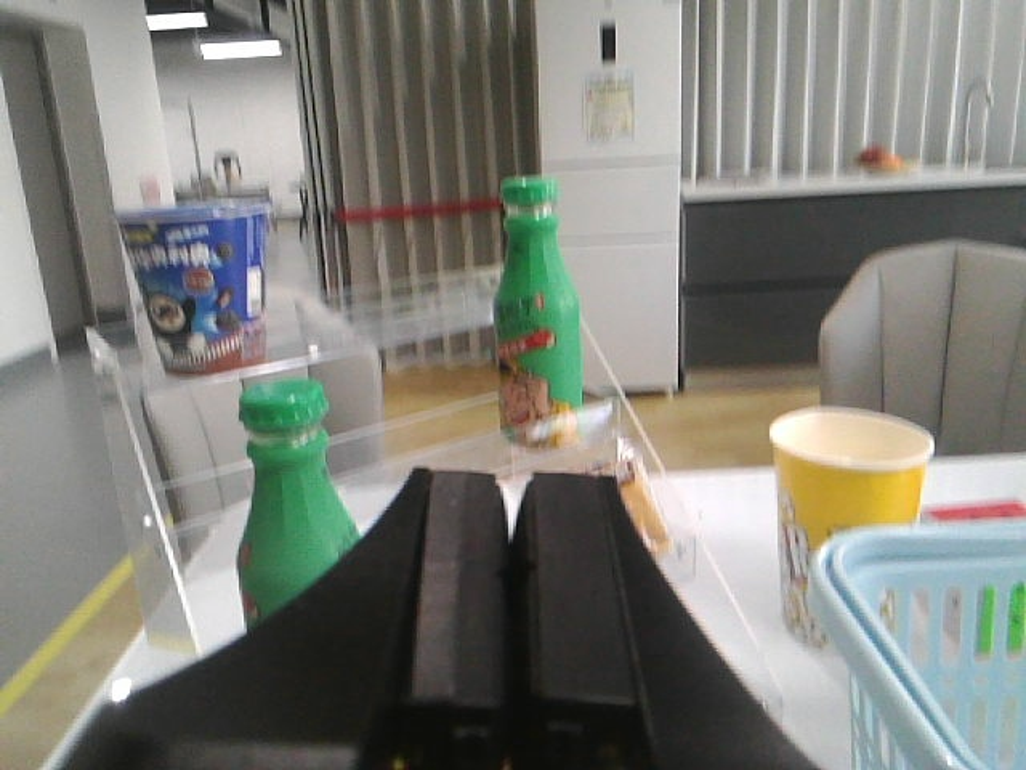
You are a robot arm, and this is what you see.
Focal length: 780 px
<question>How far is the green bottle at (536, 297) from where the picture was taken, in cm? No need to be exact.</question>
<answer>55 cm.</answer>
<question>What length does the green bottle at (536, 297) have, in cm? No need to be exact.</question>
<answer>19 cm.</answer>
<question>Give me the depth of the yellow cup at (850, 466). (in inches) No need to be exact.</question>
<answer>23 in.</answer>
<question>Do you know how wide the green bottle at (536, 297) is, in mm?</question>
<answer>61 mm.</answer>
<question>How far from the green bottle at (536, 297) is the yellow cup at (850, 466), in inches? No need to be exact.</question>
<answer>10 in.</answer>
